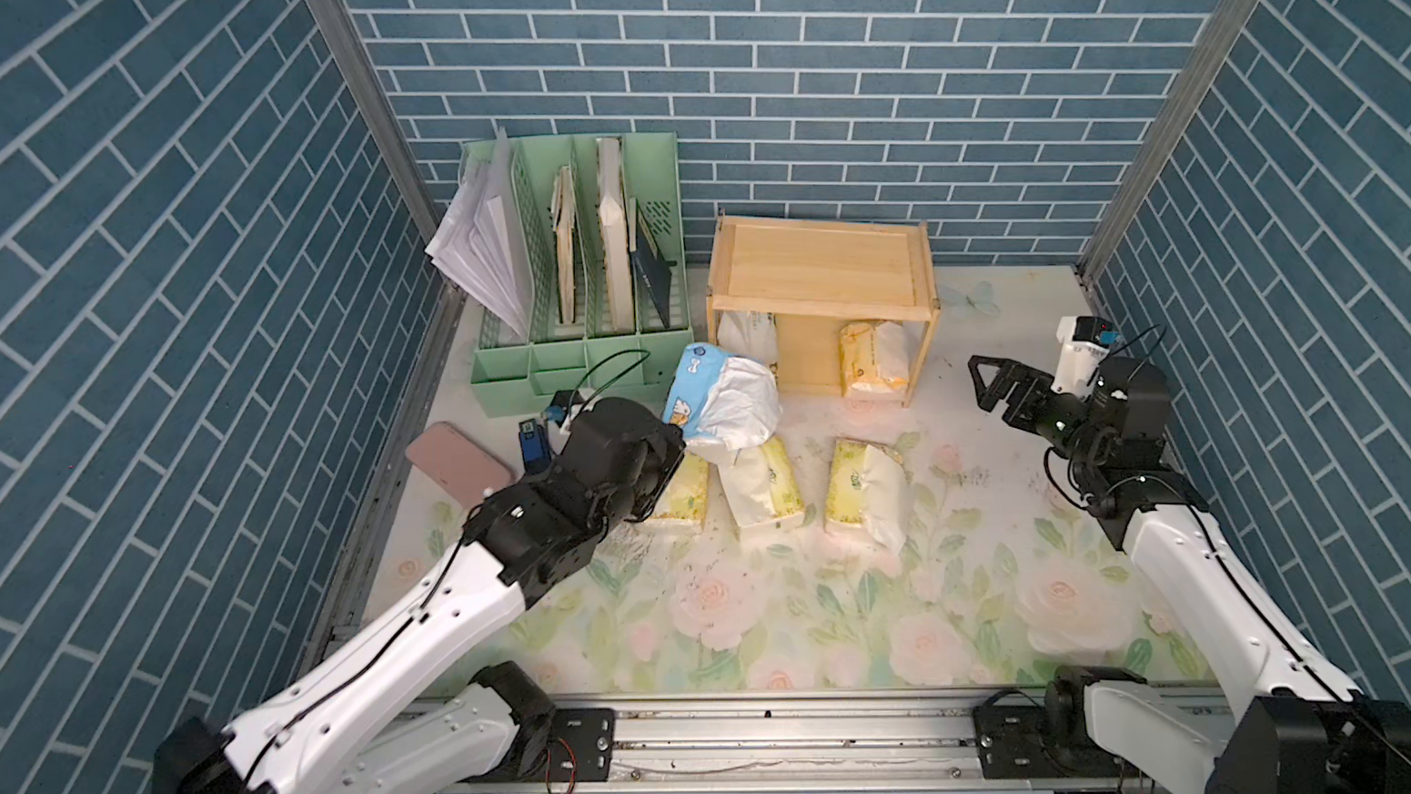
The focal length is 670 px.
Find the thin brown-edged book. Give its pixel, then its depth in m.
(565, 195), 1.031 m
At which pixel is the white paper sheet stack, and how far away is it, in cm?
(485, 239), 90.3 cm
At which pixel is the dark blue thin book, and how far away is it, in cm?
(654, 274), 104.4 cm
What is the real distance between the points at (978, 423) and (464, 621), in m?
0.788
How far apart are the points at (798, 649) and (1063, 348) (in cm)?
47.9
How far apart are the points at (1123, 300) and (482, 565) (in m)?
1.136
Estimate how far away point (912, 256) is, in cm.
96.4
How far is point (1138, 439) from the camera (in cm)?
63.0
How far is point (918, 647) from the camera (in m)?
0.826
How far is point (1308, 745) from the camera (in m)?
0.398
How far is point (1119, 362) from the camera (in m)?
0.660
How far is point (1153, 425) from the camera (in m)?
0.622
